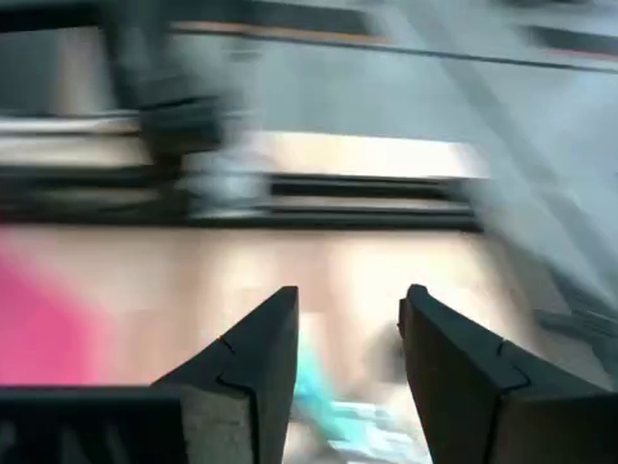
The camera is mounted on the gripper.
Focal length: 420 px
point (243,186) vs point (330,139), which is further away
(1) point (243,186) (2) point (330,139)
2

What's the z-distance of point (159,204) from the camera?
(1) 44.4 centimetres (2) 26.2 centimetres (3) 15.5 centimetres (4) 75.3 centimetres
1

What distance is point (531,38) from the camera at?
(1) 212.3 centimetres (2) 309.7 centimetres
2

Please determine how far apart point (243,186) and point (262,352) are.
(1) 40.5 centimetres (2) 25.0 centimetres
1

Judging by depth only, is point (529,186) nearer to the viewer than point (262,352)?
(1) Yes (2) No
2

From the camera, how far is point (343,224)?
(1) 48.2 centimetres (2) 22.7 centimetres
1

